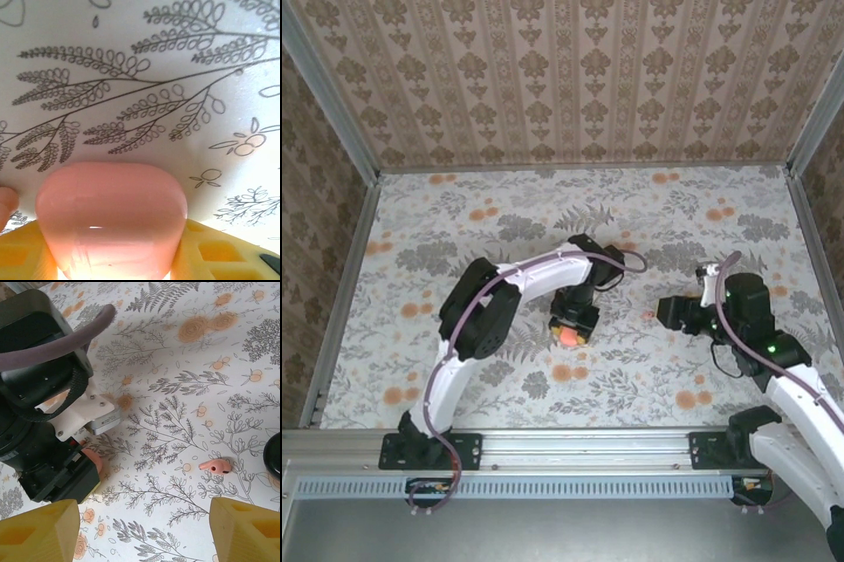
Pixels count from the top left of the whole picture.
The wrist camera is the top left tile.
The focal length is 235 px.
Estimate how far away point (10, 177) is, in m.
0.082
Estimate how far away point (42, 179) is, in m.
0.081
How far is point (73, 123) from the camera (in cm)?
6.5
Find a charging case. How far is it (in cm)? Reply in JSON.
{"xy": [111, 219], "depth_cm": 5.8}
